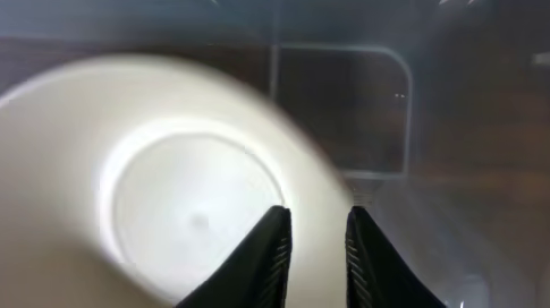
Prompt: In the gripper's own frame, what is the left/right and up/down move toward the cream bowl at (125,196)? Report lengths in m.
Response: left 0.088; down 0.039

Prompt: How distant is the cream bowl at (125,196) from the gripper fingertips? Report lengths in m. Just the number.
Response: 0.115

